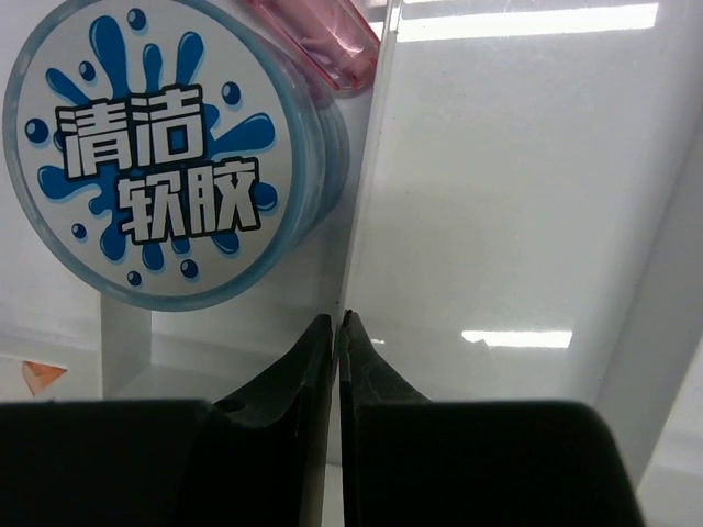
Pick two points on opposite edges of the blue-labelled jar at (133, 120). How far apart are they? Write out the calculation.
True size ≈ 6.4 cm
Endpoints: (36, 29), (279, 258)
Size in pixels = sqrt((279 - 36)^2 + (258 - 29)^2) = 334 px
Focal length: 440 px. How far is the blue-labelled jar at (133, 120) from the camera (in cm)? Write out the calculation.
Distance = focal length * true size / size in pixels = 440 * 6.4 / 334 = 8.4 cm
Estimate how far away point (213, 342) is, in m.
0.180
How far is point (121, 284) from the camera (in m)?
0.096
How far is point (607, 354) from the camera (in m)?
0.160
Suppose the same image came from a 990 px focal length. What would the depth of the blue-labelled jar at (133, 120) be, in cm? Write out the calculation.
Distance = focal length * true size / size in pixels = 990 * 6.4 / 334 = 19.0 cm
